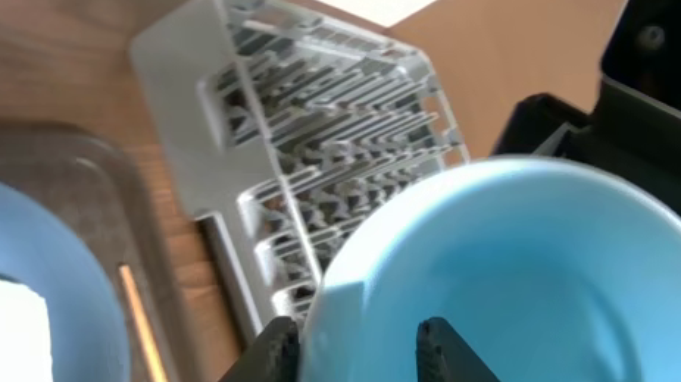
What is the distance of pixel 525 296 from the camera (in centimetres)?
12.3

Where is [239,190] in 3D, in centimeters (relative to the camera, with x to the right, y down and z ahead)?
(-7.7, -0.1, 36.8)

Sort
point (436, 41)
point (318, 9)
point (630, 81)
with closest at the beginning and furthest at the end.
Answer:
point (630, 81) → point (318, 9) → point (436, 41)

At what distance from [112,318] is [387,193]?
0.44 meters

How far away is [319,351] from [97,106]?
34.4 centimetres

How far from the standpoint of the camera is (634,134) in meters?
0.16

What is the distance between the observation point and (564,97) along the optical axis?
2.759 ft

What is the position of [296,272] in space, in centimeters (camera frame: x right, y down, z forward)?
(-3.2, 6.0, 36.0)

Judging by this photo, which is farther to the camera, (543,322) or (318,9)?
(318,9)

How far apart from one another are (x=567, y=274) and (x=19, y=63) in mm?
359

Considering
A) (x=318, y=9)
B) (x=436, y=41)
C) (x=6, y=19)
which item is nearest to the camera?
(x=6, y=19)

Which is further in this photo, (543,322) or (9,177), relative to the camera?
(9,177)

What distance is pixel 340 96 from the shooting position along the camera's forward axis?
24.84 inches

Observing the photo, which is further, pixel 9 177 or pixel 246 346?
pixel 246 346

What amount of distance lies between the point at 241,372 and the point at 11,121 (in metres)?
0.32

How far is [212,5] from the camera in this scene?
1.185 ft

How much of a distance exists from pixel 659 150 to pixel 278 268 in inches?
10.71

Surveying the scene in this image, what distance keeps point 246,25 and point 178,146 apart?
139mm

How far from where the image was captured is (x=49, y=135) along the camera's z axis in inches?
12.49

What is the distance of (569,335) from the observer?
12.0 cm

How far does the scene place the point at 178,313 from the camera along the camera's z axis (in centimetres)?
35.0

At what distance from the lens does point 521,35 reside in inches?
33.88

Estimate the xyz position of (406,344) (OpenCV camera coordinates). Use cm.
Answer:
(1.5, 3.5, 11.0)
